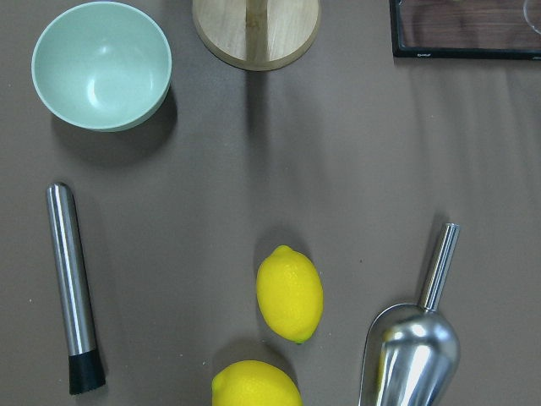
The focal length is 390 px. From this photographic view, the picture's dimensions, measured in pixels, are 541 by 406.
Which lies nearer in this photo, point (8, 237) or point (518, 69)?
point (8, 237)

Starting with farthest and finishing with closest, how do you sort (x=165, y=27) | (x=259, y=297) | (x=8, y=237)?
(x=165, y=27), (x=8, y=237), (x=259, y=297)

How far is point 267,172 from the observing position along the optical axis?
1.425ft

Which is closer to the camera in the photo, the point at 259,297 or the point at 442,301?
the point at 259,297

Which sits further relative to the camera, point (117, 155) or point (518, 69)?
point (518, 69)

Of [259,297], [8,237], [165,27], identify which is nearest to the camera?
[259,297]

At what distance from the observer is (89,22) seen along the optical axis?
40.4cm

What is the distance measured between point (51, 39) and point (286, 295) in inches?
13.51

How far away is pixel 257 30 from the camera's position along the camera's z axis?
0.448 m

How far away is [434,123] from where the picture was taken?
456 millimetres

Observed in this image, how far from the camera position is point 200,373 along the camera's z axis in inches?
15.65

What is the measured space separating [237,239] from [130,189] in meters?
0.128

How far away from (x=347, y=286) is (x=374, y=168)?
13.5 cm

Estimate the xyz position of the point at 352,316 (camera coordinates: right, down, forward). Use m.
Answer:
(0.087, 0.122, 0.416)

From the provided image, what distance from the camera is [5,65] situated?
434 mm

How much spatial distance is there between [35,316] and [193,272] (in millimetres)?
162

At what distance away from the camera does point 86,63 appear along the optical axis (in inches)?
16.68

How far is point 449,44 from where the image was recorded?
463mm

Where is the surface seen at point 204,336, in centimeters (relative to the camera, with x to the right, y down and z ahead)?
(-6.9, 13.9, 40.3)

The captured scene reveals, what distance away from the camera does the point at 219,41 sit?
444 mm

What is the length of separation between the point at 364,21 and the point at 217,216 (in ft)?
0.962

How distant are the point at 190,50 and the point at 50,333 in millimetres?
339

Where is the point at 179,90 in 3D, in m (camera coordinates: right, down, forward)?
(-0.104, -0.126, 0.443)
